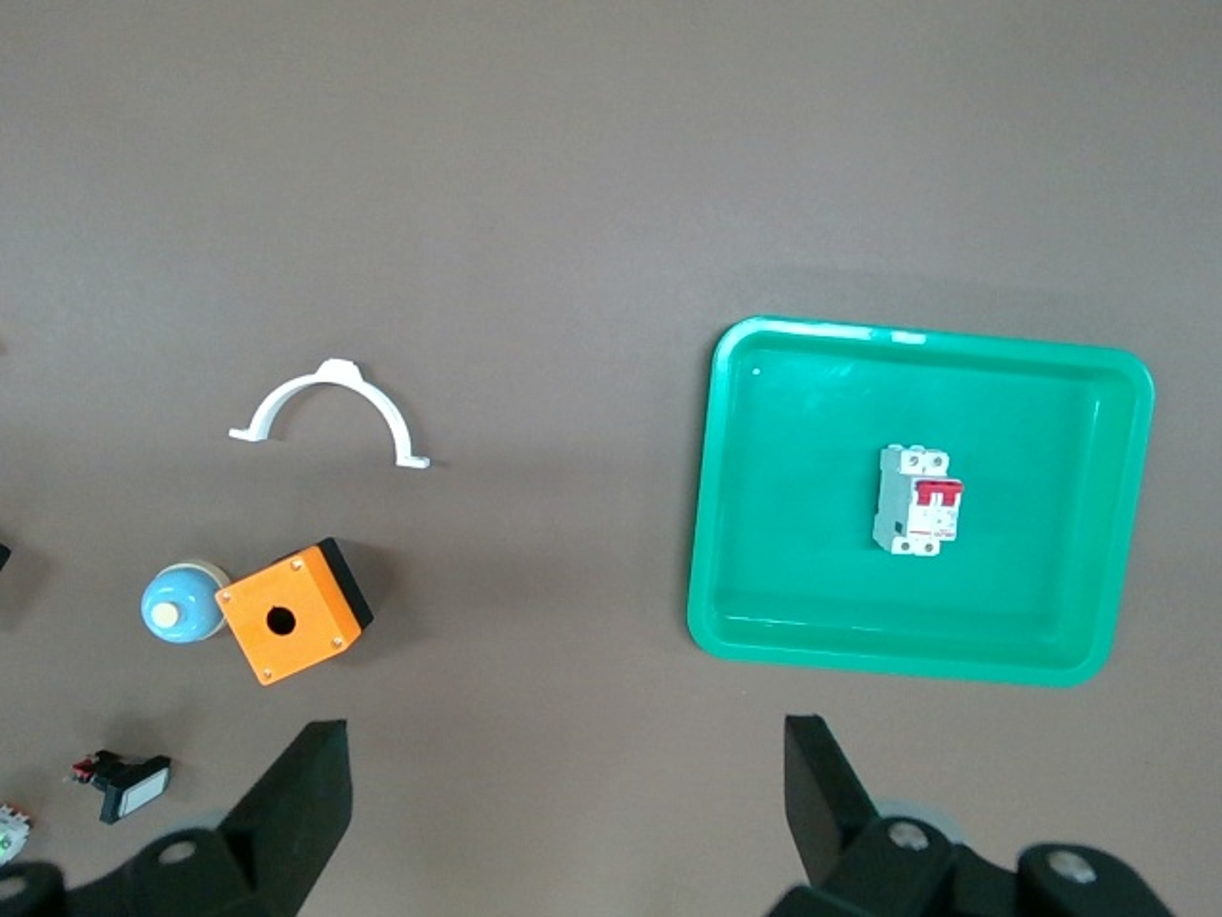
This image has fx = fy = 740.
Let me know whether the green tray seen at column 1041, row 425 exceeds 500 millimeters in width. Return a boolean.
False

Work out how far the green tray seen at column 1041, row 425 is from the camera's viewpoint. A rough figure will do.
57 centimeters

